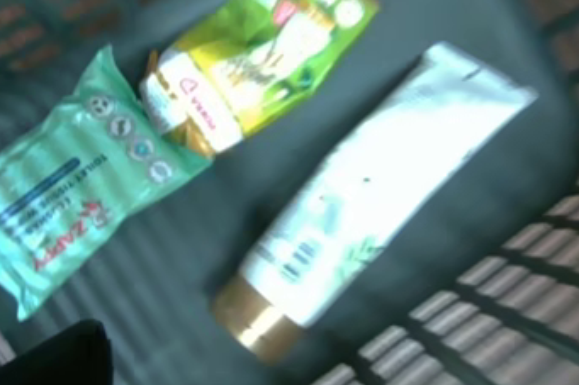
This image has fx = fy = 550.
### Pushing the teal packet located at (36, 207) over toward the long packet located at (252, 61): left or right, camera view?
Right

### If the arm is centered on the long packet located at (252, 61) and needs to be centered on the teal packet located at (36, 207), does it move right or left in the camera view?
Left

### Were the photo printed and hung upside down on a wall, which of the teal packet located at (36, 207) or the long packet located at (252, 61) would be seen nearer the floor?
The long packet

